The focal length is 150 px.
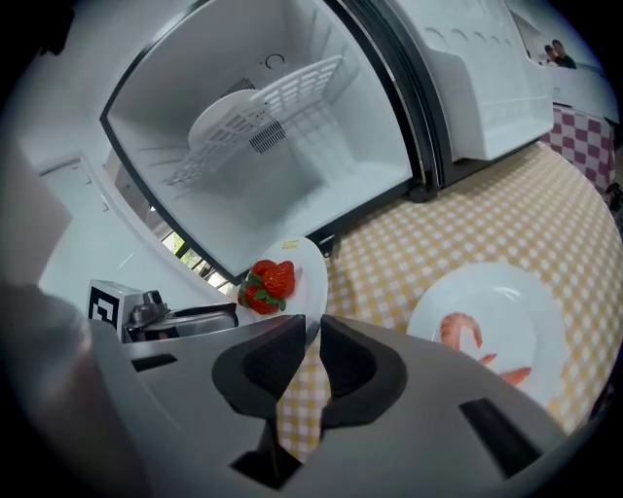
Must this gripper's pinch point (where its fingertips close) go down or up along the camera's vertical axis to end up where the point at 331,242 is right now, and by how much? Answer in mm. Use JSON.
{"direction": "up", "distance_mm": 58}

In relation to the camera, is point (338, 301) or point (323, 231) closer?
point (338, 301)

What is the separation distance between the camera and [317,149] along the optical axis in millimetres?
347

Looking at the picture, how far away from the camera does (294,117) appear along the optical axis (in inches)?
11.73

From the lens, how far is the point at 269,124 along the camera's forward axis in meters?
0.302

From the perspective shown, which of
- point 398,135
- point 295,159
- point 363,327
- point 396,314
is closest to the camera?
point 363,327

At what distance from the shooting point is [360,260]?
0.709 ft

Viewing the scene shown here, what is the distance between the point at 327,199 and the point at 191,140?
0.832 ft

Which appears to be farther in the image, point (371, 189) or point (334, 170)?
point (334, 170)

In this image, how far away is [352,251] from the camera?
237 millimetres

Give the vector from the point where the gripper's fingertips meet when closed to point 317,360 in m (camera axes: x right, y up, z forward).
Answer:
(0.013, -0.078, 0.037)

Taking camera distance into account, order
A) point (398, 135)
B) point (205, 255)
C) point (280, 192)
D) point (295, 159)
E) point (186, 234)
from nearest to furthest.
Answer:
point (398, 135) < point (186, 234) < point (205, 255) < point (295, 159) < point (280, 192)

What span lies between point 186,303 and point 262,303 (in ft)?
5.122

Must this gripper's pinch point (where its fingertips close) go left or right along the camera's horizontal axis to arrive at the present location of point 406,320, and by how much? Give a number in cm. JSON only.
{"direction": "right", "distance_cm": 10.1}

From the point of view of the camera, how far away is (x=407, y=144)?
0.176 meters

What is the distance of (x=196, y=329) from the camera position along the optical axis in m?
0.113

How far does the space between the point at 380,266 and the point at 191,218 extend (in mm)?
326

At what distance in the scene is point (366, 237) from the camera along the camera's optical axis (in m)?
0.242

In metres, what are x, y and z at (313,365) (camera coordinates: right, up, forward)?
(0.001, -0.136, 0.140)

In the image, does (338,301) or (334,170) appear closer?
(338,301)

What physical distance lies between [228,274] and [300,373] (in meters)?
0.225

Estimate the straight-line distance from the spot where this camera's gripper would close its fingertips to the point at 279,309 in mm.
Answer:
44

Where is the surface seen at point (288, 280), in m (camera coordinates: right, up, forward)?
(-0.024, -0.035, 0.143)

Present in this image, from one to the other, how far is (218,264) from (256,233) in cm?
12.4

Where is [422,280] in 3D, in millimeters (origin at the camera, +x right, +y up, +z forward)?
(124, -39, 141)

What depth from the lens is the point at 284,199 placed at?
1.345 feet

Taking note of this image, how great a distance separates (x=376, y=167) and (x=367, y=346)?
1.013 feet
